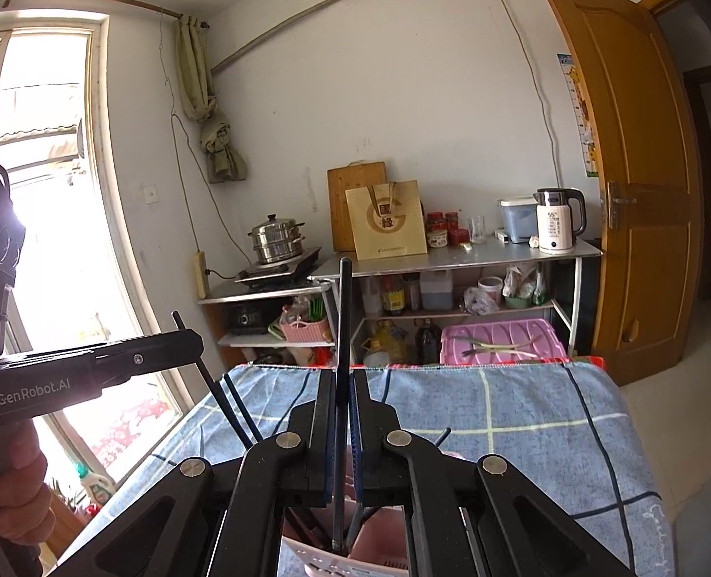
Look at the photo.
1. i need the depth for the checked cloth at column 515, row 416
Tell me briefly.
Close to 1.2 feet.
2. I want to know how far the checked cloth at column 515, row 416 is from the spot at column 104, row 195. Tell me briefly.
Straight line: 5.3 feet.
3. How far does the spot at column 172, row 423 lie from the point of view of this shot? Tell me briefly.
Looks like 4.3 feet.
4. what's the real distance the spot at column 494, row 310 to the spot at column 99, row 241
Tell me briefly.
Roughly 6.3 feet.
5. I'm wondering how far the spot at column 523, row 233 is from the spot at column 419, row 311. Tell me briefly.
About 2.1 feet, straight-line.
